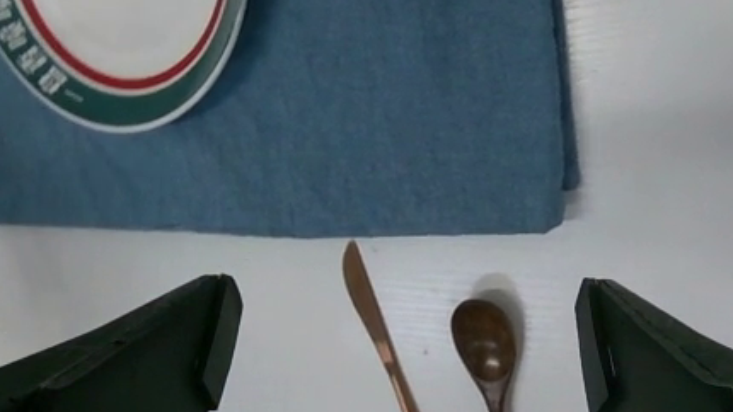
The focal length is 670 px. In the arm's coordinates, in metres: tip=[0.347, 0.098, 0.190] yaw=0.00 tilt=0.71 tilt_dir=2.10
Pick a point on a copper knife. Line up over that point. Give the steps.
Copper knife: at (360, 291)
Going straight down, the gripper lands at: (573, 154)
Offset right in the image ≈ -0.113 m
Offset up in the image ≈ -0.087 m
Image right, in the arm's axes = (cos(yaw), sin(yaw)) = (cos(0.00), sin(0.00)) = (1.000, 0.000)
Image up, in the arm's axes = (-sin(yaw), cos(yaw)) = (0.000, 1.000)
Move = offset right × image right + offset up × image up = -0.113 × (1.000, 0.000) + (-0.087) × (0.000, 1.000) = (-0.113, -0.087) m
Goal = tip + move = (0.347, 0.098) + (-0.113, -0.087) = (0.234, 0.011) m
Distance to move = √((-0.113)² + (-0.087)²) = 0.143 m
Lined up before moving (within 0.02 m)? 0.143 ≥ 0.02, so no
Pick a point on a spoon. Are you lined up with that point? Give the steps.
Spoon: at (481, 331)
Going straight down, the gripper lands at: (573, 154)
Offset right in the image ≈ -0.038 m
Offset up in the image ≈ -0.090 m
Image right, in the arm's axes = (cos(yaw), sin(yaw)) = (cos(0.00), sin(0.00)) = (1.000, 0.000)
Image up, in the arm's axes = (-sin(yaw), cos(yaw)) = (0.000, 1.000)
Move = offset right × image right + offset up × image up = -0.038 × (1.000, 0.000) + (-0.090) × (0.000, 1.000) = (-0.038, -0.090) m
Goal = tip + move = (0.347, 0.098) + (-0.038, -0.090) = (0.309, 0.008) m
Distance to move = √((-0.038)² + (-0.090)²) = 0.098 m
Lined up (within 0.02 m)? 0.098 ≥ 0.02, so no
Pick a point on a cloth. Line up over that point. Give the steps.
Cloth: at (387, 99)
Going straight down, the gripper lands at: (573, 154)
Offset right in the image ≈ -0.090 m
Offset up in the image ≈ 0.021 m
Image right, in the arm's axes = (cos(yaw), sin(yaw)) = (cos(0.00), sin(0.00)) = (1.000, 0.000)
Image up, in the arm's axes = (-sin(yaw), cos(yaw)) = (0.000, 1.000)
Move = offset right × image right + offset up × image up = -0.090 × (1.000, 0.000) + 0.021 × (0.000, 1.000) = (-0.090, 0.021) m
Goal = tip + move = (0.347, 0.098) + (-0.090, 0.021) = (0.257, 0.119) m
Distance to move = √((-0.090)² + 0.021²) = 0.092 m
Lined up before moving (within 0.02 m)? 0.092 ≥ 0.02, so no
